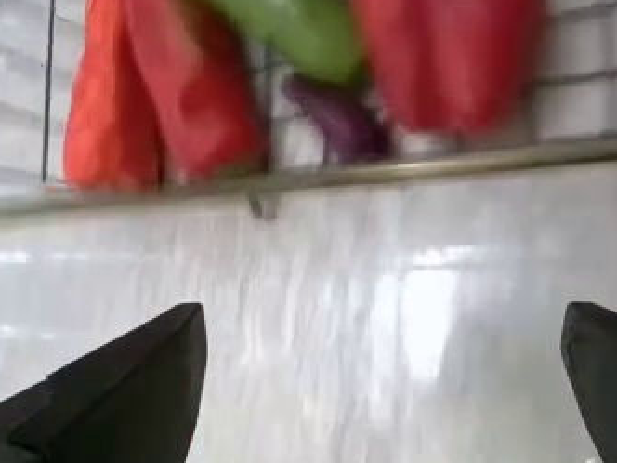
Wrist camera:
How far is the spot at pixel (616, 136) from where the picture was taken?
A) 14.0 inches
B) 8.5 inches
-> B
What distance separates the spot at pixel (493, 95) from the camera?
A) 5.4 inches
B) 8.6 inches
-> B
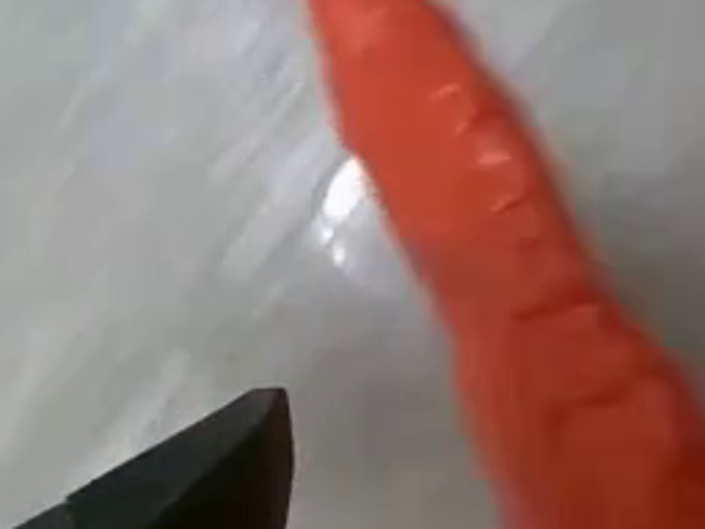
How far is the spot at pixel (370, 210) from where the picture was taken?
A) 1.5 inches
B) 6.0 inches
C) 3.0 inches
-> B
What distance separates the spot at pixel (464, 309) from the camera?
A) 2.9 inches
B) 9.6 inches
C) 1.6 inches
D) 5.3 inches
-> D
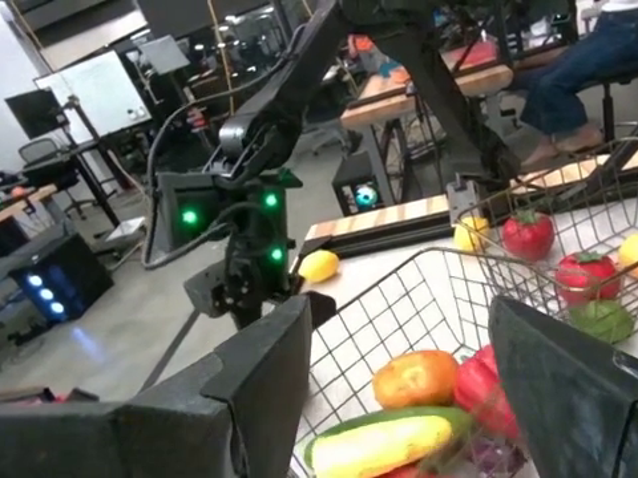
How far is the spot at pixel (527, 24) from where the picture was taken?
A) 94.1 inches
B) 57.1 inches
-> A
What distance separates the spot at pixel (629, 146) from the camera?
A) 23.5 inches
B) 173.6 inches
C) 45.8 inches
D) 89.2 inches
-> A
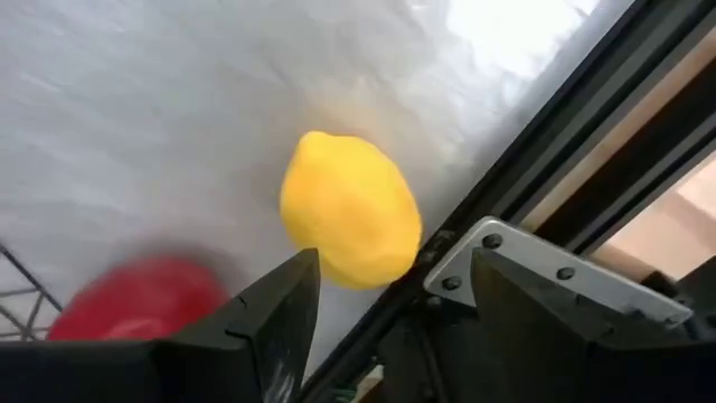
How far is the spot at pixel (682, 244) from where the picture was taken?
A) 8.6 inches
B) 5.8 inches
-> A
What distance separates the spot at pixel (46, 196) from the camera?
A) 5.7 inches
B) 9.2 inches
-> A
